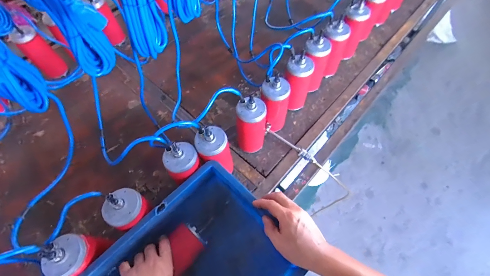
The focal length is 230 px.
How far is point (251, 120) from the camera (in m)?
0.581
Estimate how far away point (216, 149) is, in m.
0.555
